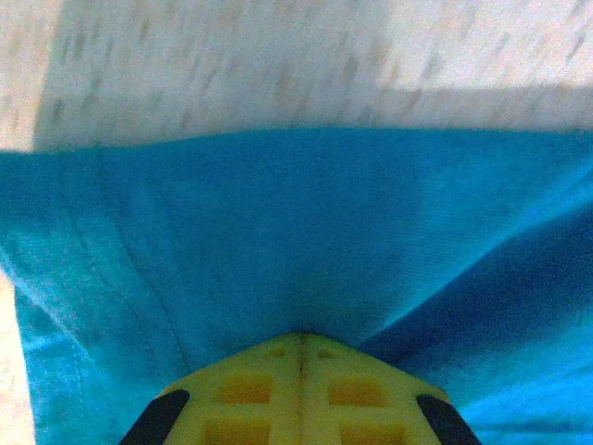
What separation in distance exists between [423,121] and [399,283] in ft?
0.118

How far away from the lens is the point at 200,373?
0.230 ft

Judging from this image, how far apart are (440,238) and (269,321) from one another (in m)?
0.044

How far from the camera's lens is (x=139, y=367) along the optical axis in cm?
9.2

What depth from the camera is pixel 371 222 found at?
3.13 inches

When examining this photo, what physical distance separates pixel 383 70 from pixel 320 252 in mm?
41

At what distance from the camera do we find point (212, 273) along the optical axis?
8.4 centimetres

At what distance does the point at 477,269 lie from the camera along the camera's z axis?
0.085m

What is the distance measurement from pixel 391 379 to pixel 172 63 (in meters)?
0.075

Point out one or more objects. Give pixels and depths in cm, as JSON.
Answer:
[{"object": "blue fabric", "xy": [279, 233], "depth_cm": 8.1}]

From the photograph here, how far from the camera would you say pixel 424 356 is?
0.293 feet

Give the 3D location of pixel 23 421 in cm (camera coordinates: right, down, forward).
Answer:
(-7.5, 5.5, 9.8)

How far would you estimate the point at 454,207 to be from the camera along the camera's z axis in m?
0.078

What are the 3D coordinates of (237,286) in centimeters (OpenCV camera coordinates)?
(-1.4, 1.5, 8.5)

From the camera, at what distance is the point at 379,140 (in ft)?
0.248
